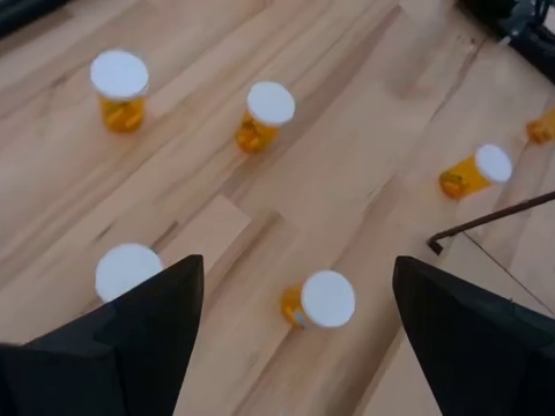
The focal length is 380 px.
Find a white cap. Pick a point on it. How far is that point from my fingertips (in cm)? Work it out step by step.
Where the fingertips would meet: pixel (306, 276), depth ≈ 11.0 cm
White cap: pixel (119, 73), depth ≈ 30.8 cm
Forward = object depth - fingertip depth = 30.8 - 11.0 = 19.8 cm
Right of the fingertips ≈ -13.6 cm
Down from the fingertips ≈ -13.3 cm
Total distance = √(forward² + right² + down²) = √(19.8² + (-13.6)² + (-13.3)²) = 27.5 cm
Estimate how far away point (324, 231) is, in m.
0.395
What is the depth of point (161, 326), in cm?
7.3
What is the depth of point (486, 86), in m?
0.560
